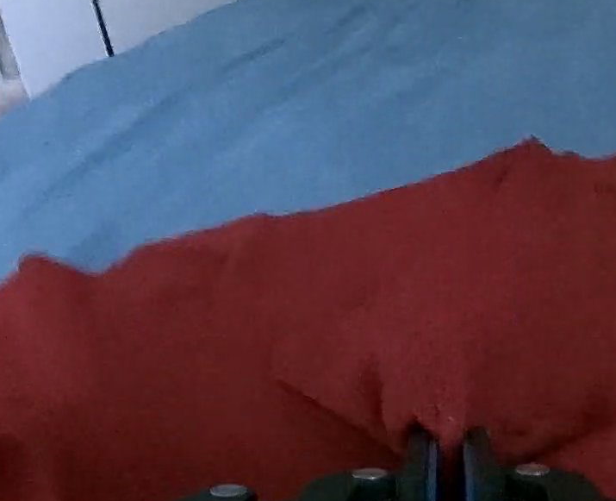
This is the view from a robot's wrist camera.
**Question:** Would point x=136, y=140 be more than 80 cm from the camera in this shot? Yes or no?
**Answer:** no

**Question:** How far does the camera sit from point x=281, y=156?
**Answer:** About 44.6 cm from the camera.

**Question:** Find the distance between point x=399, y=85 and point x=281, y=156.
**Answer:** Around 14.7 cm.

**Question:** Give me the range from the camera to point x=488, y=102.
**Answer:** Roughly 44.2 cm from the viewpoint.

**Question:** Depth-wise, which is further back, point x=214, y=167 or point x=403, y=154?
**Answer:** That would be point x=214, y=167.

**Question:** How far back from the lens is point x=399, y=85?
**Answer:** That's 53.0 cm.

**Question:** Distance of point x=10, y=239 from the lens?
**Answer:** About 45.6 cm.

